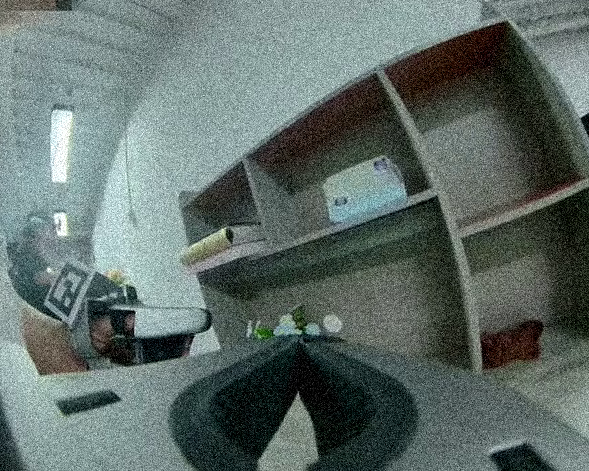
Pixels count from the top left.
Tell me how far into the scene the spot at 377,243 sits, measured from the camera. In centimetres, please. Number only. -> 41.7
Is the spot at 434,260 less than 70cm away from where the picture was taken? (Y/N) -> Y
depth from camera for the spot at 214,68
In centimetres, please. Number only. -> 67.0
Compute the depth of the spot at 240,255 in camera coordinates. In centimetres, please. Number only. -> 43.1
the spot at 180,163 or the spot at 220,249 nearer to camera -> spot at 220,249
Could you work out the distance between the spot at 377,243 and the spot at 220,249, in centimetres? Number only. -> 34.8
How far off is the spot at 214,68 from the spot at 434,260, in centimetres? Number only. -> 101.0
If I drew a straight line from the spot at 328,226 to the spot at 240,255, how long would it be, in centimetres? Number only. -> 21.4
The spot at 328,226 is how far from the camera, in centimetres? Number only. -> 48.4
